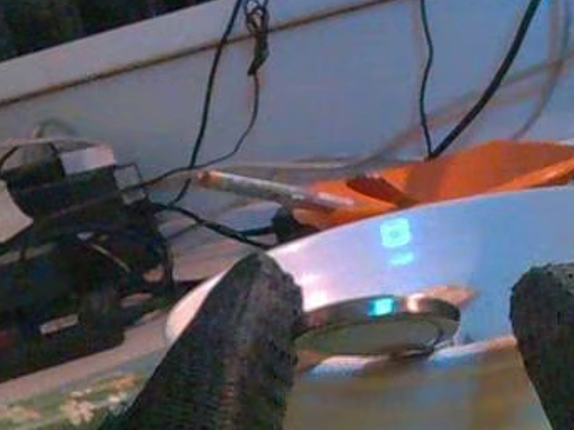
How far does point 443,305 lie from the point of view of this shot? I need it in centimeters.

11.6

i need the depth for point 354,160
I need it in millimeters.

625

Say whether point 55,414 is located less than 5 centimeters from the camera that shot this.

No.

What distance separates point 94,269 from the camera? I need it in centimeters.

54.9

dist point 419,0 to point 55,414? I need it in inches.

20.9

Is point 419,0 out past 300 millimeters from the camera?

Yes.

